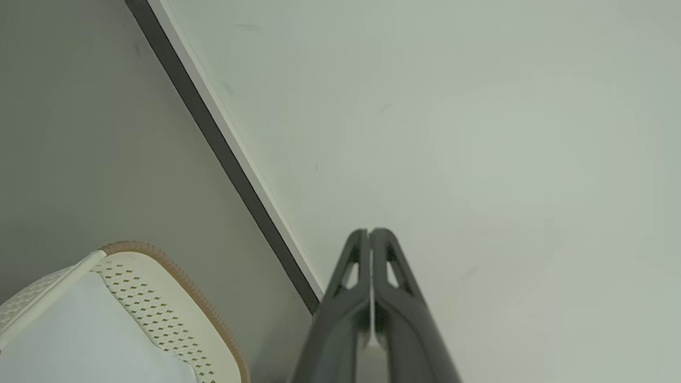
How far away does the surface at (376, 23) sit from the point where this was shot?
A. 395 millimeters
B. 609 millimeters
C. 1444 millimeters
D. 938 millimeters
B. 609 millimeters
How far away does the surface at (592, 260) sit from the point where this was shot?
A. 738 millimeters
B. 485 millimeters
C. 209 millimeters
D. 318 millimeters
A. 738 millimeters
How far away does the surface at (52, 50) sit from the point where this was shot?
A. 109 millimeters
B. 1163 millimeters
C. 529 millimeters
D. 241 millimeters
C. 529 millimeters
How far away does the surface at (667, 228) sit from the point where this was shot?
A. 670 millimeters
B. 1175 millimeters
A. 670 millimeters
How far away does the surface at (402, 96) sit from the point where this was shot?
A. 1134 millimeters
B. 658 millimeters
B. 658 millimeters
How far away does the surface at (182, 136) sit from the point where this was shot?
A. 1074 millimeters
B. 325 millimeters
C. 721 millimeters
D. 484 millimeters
C. 721 millimeters
